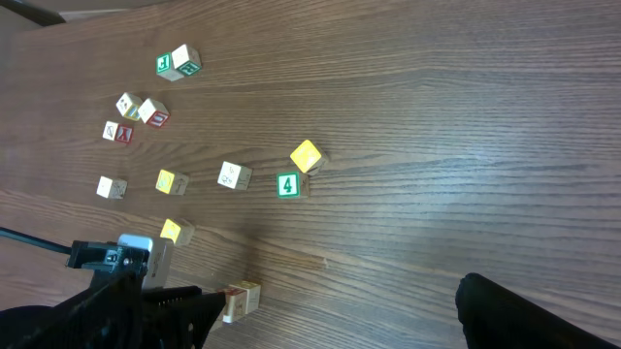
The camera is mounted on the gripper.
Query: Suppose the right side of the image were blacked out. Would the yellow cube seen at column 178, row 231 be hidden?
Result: no
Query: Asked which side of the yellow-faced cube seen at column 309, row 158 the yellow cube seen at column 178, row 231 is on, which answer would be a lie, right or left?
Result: right
